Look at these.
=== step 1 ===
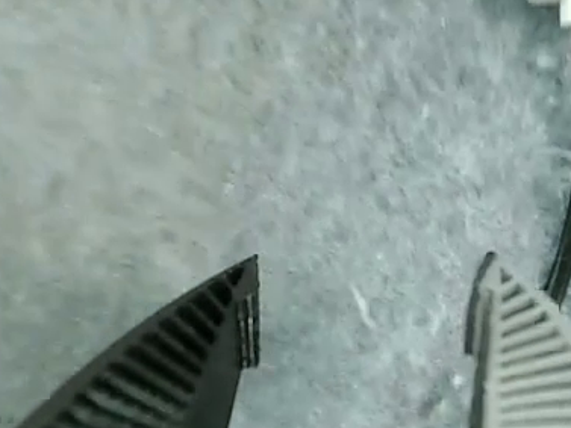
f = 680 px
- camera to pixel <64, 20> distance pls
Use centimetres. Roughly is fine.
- 22 cm
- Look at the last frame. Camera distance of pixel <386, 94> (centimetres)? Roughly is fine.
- 19 cm
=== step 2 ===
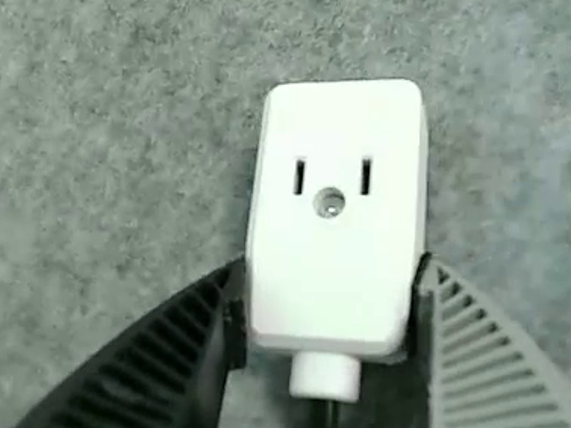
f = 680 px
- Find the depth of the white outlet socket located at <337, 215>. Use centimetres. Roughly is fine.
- 12 cm
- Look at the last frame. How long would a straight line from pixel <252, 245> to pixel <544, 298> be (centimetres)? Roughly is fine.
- 5 cm
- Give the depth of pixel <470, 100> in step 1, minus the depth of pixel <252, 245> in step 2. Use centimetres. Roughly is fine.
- 6 cm
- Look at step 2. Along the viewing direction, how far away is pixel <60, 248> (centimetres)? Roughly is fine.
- 16 cm
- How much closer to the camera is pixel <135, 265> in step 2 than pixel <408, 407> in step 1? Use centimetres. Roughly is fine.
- 5 cm
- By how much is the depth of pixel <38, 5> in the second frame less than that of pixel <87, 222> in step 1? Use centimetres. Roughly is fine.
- 4 cm
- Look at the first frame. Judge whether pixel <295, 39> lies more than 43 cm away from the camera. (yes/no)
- no
